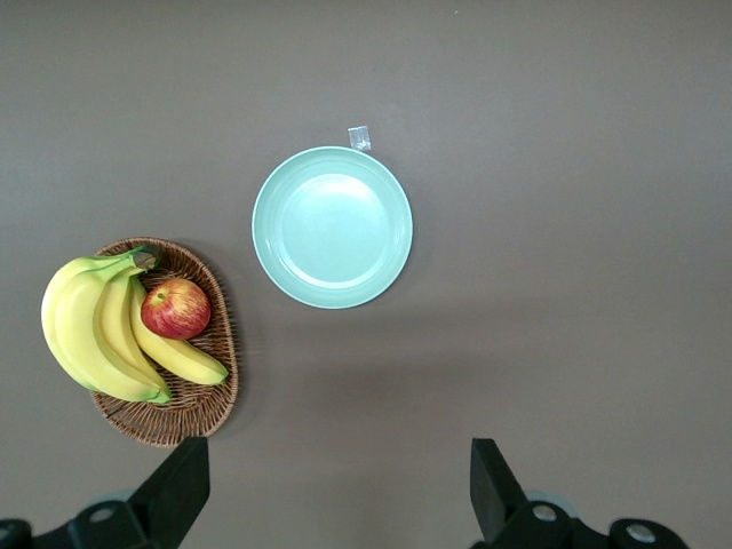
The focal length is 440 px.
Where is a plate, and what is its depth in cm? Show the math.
Position in the image: (332, 220)
Edges: (332, 146), (332, 308)
Size in pixels = 308 - 146 = 162 px
True size ≈ 19.7 cm
Distance = focal length * true size / size in pixels = 440 * 19.7 / 162 = 53.5 cm
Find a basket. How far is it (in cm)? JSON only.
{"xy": [199, 408], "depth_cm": 58.5}
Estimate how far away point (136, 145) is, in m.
0.559
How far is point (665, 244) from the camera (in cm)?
54.2
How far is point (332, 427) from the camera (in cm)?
60.4
